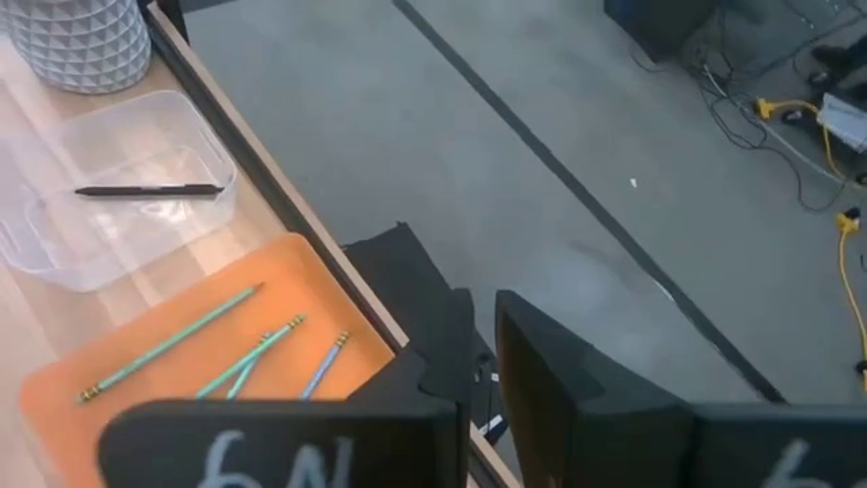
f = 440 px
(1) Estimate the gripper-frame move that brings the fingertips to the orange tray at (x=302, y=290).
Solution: left 6.0 inches, down 6.5 inches and forward 13.3 inches
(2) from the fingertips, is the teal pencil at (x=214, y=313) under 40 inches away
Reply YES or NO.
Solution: YES
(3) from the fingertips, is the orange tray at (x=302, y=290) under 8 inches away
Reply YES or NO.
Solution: NO
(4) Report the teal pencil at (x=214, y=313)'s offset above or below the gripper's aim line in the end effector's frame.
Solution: down 6.7 inches
